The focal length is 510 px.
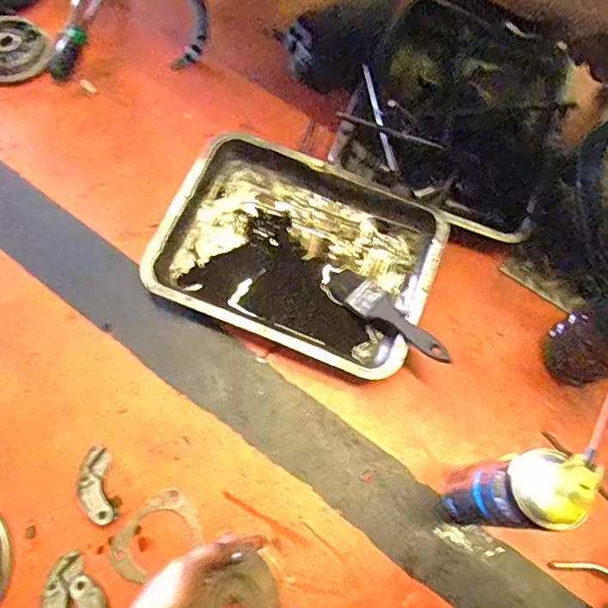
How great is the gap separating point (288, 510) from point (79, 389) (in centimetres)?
29.1

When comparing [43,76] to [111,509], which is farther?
[43,76]

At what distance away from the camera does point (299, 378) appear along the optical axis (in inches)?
24.89

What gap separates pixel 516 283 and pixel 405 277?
15.8 cm

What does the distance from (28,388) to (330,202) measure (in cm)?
45.6

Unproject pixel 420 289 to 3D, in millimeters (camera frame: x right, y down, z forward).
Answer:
(149, -18, 647)

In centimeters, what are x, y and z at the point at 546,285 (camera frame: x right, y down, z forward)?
(33.4, -2.5, 69.8)

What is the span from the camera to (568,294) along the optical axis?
2.274ft

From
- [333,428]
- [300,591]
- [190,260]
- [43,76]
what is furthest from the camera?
[43,76]

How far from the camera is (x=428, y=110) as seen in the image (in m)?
0.727

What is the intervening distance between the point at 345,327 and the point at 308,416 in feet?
0.405

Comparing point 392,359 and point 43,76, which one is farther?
point 43,76

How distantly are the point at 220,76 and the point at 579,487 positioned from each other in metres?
0.737

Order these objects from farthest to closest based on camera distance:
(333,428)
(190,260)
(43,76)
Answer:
(43,76) → (190,260) → (333,428)

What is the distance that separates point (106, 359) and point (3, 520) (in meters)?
0.205

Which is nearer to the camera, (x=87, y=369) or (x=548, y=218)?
(x=87, y=369)

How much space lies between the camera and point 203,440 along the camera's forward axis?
23.82 inches

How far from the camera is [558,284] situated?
2.279 ft

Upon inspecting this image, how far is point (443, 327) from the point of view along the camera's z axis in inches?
26.14

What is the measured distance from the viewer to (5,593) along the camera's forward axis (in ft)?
1.767

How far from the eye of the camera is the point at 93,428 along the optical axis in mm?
601

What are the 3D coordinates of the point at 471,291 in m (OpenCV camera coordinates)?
(0.224, -0.017, 0.679)

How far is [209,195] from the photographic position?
710mm
